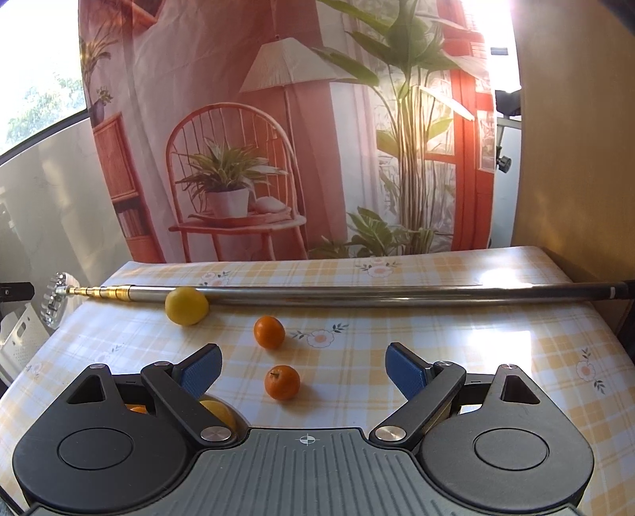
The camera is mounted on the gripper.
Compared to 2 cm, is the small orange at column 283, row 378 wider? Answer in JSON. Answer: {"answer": true}
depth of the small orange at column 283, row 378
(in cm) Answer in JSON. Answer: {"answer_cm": 26.9}
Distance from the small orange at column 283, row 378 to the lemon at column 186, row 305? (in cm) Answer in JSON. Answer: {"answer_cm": 18.6}
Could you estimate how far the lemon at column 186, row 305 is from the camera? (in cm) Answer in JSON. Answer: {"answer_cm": 37.9}
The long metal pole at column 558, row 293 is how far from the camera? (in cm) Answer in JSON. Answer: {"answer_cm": 29.3}
